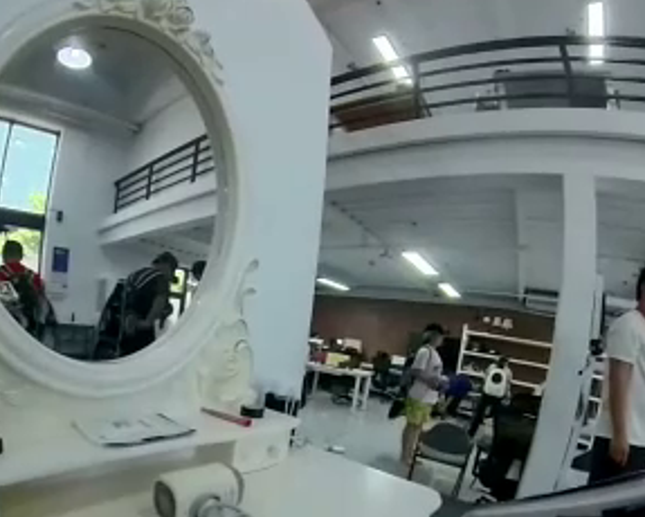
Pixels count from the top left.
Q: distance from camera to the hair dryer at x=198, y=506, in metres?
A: Around 0.31 meters
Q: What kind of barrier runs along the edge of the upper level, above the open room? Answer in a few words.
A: A dark metal railing
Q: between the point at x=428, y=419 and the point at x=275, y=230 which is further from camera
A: The point at x=428, y=419
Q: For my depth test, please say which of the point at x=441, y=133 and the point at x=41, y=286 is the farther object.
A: The point at x=441, y=133
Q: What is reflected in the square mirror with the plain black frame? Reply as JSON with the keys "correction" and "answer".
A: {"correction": "The mirror is oval with an ornate white frame, not square with a plain black one.", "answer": "People, a window, a ceiling light and a railing"}
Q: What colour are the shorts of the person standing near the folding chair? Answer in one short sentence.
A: The shorts are yellow-green.
